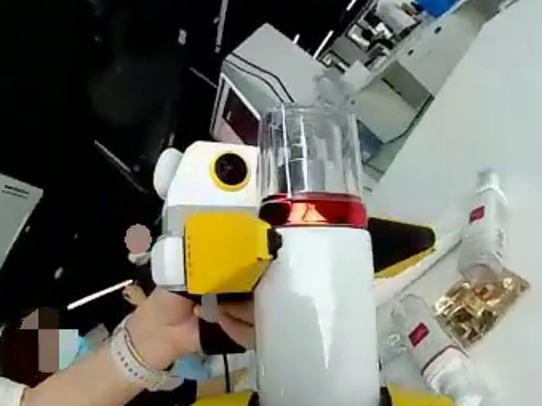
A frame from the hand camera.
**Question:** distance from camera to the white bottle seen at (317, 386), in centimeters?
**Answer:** approximately 8.4 centimeters

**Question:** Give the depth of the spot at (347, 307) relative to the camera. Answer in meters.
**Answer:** approximately 0.093 meters

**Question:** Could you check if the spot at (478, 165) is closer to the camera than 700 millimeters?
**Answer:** yes

